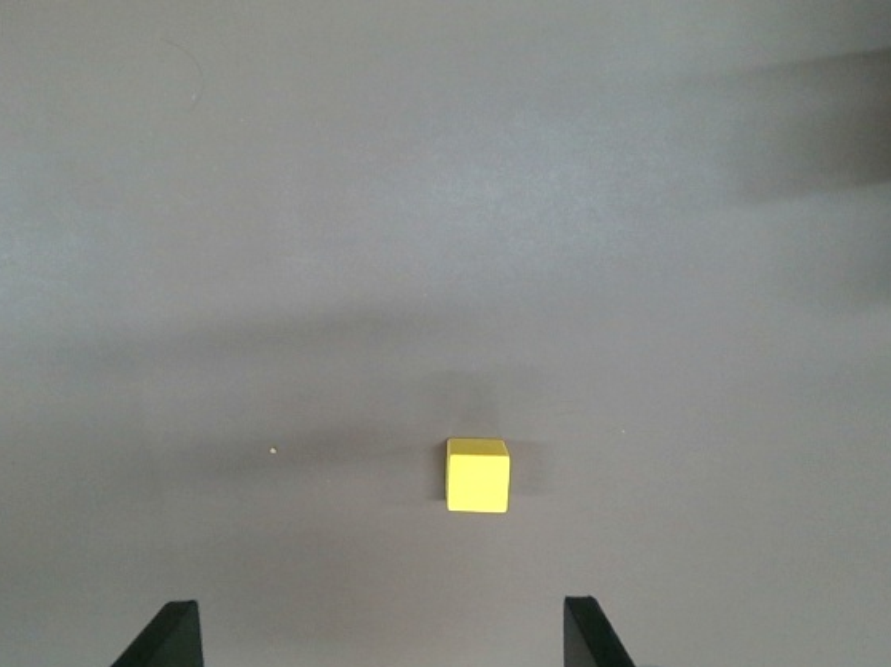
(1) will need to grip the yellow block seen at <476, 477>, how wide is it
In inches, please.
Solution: 2.1 in
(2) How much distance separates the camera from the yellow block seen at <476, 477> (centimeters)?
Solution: 51.2 cm
